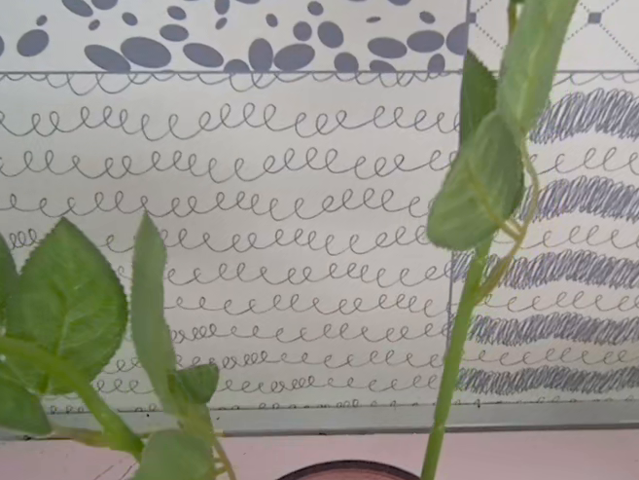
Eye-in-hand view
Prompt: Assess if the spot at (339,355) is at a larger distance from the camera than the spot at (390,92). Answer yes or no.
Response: yes

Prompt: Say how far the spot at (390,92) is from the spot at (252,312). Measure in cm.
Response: Around 19.2 centimetres, point to point.

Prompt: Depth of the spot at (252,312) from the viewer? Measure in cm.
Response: About 49.1 centimetres.

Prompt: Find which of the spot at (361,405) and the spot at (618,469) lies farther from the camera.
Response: I'd go with the spot at (361,405).

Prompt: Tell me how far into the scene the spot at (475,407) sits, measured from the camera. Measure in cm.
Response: Maybe 52.6 centimetres.

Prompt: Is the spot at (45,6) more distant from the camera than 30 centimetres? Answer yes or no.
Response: yes

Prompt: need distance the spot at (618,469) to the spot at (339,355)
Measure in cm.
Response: Roughly 22.6 centimetres in a straight line.

